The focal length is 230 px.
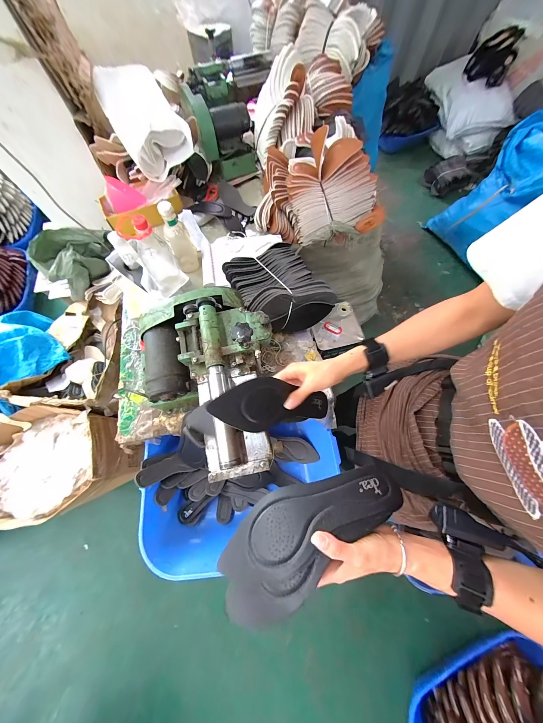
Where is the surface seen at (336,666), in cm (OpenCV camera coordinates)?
(30.1, 142.0, 109.1)

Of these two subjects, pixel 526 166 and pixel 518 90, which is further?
pixel 518 90

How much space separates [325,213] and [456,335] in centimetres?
64.9

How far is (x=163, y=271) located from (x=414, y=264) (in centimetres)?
162.6

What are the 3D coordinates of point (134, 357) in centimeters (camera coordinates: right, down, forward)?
(-42.9, -1.2, 73.4)

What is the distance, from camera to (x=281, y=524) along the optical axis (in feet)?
0.93

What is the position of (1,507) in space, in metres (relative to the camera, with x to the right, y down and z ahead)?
(-0.990, 0.535, 0.861)

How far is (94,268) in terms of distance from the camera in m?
1.05

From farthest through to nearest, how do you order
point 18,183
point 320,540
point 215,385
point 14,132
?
point 18,183, point 14,132, point 215,385, point 320,540

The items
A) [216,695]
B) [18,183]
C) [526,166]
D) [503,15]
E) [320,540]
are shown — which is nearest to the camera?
[320,540]

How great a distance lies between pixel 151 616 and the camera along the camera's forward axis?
101.0 cm

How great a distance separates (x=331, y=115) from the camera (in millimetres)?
827

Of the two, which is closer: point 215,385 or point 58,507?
point 215,385

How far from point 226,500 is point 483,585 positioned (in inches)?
26.03

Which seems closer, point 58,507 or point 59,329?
point 58,507

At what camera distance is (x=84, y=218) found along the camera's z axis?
3.217 ft

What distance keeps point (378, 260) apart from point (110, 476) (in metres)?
1.46

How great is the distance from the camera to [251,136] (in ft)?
3.28

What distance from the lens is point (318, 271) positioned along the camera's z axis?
42.36 inches

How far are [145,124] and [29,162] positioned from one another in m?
0.44

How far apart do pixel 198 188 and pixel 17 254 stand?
1.42 m

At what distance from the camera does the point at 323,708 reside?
1025 millimetres

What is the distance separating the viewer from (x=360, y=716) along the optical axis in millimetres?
1014
